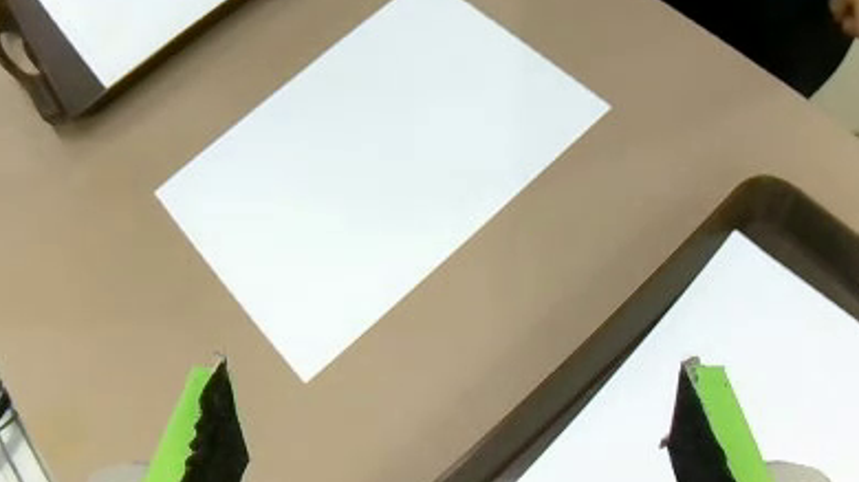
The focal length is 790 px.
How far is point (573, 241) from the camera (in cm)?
53.0
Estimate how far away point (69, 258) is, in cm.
58.4
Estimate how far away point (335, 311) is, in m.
0.530
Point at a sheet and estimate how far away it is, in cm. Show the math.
Pixel: (412, 130)
Endpoints: (229, 289), (516, 38)
Size in pixels = sqrt((516 - 229)^2 + (289 - 38)^2) = 381 px
Physical size: about 29.3 cm
Depth = focal length * physical size / size in pixels = 790 * 29.3 / 381 = 60.8 cm
